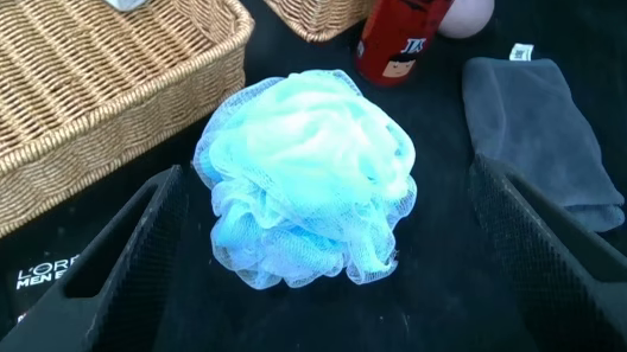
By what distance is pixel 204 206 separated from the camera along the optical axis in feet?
0.933

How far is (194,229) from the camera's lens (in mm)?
275

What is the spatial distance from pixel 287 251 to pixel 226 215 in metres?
0.042

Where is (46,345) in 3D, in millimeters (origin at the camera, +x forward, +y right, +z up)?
(62, -46, -29)

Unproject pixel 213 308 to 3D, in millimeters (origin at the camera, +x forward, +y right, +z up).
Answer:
(254, -68, -90)

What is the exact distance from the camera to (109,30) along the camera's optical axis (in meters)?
0.327

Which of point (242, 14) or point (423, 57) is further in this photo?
point (423, 57)

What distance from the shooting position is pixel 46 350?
0.201ft

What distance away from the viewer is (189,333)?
24.4 centimetres

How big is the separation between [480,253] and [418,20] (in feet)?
0.626

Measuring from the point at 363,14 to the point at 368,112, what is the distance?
0.668ft

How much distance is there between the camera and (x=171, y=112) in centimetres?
27.8

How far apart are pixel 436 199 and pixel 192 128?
211 millimetres

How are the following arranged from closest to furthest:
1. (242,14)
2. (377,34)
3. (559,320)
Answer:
(559,320) → (242,14) → (377,34)

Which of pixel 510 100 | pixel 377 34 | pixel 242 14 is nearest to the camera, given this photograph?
pixel 242 14

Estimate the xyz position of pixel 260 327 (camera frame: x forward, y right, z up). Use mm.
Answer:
(255, -36, -103)

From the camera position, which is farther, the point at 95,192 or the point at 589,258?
the point at 95,192

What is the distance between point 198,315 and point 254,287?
0.044 meters

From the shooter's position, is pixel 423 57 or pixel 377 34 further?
pixel 423 57

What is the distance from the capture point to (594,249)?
3.33 inches

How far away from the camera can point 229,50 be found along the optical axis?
0.269 metres

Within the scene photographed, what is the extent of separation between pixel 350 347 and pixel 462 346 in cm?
8.3

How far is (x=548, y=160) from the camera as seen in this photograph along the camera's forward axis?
13.55 inches
